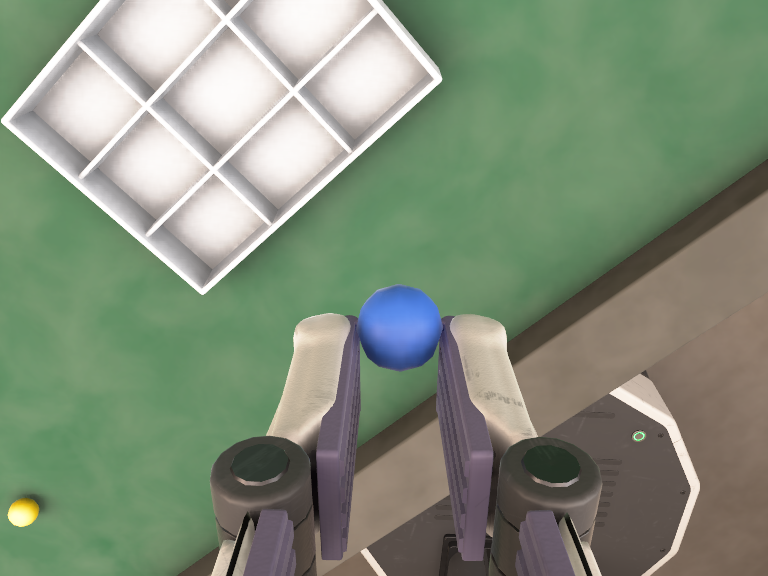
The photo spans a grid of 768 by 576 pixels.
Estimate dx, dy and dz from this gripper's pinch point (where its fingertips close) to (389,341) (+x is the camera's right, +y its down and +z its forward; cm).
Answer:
(-0.2, -1.3, -0.3)

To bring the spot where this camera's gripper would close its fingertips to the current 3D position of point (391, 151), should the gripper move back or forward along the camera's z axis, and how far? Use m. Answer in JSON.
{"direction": "forward", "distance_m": 0.197}

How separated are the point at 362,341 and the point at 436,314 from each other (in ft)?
0.052

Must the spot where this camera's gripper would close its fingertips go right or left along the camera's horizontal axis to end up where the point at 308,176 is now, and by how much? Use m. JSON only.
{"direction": "left", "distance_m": 0.041}

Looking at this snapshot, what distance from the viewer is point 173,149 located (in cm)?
32.9

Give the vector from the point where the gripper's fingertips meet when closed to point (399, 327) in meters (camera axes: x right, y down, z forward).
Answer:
(0.000, -0.015, -0.004)

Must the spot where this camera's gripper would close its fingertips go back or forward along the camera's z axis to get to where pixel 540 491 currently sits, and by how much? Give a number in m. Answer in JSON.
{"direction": "back", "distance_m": 0.040}

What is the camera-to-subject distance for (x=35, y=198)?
1.133 ft

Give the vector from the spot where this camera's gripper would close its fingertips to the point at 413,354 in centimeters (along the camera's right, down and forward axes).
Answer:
(0.3, -1.0, -0.2)

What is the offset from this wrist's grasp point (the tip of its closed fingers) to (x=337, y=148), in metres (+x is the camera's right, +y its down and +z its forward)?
(-0.026, -0.091, 0.193)

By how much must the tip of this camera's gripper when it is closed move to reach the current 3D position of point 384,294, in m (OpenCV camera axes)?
(-0.003, -0.022, 0.001)

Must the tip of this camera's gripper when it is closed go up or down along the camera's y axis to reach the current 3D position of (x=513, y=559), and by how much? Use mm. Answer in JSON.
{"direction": "down", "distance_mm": 18}

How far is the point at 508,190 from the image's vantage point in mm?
340

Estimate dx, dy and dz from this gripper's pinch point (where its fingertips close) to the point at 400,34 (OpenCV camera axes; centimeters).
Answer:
(0.4, -13.0, 14.7)

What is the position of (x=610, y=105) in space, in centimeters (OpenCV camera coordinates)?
(10.8, -8.7, 31.9)

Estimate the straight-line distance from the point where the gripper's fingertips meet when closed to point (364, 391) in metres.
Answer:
0.268

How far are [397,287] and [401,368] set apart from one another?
0.65 inches

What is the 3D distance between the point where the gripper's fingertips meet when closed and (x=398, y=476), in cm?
27.7

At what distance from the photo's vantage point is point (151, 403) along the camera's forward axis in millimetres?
406

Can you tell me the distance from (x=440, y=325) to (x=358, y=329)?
17mm
